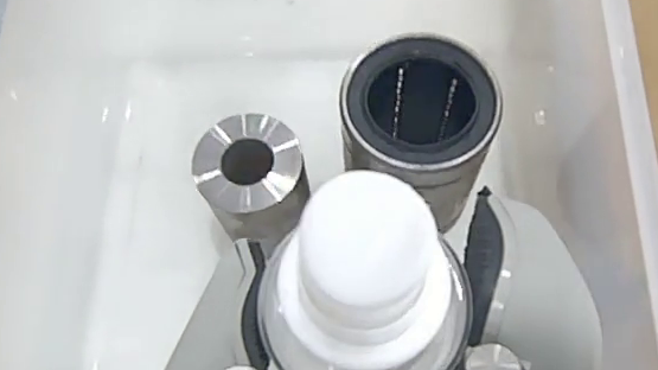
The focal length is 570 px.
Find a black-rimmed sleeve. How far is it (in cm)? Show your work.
Pixel: (420, 113)
Opposite edges: (349, 71), (483, 158)
Size in the image = √((483 - 349)² + (158 - 71)²) = 160 px
Physical size ≈ 5.2 cm
Depth = focal length × physical size / size in the image = 570 × 5.2 / 160 = 18.5 cm
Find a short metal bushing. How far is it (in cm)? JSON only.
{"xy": [250, 176], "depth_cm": 20.3}
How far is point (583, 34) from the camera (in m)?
0.173
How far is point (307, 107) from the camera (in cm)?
25.9
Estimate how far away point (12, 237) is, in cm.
18.6
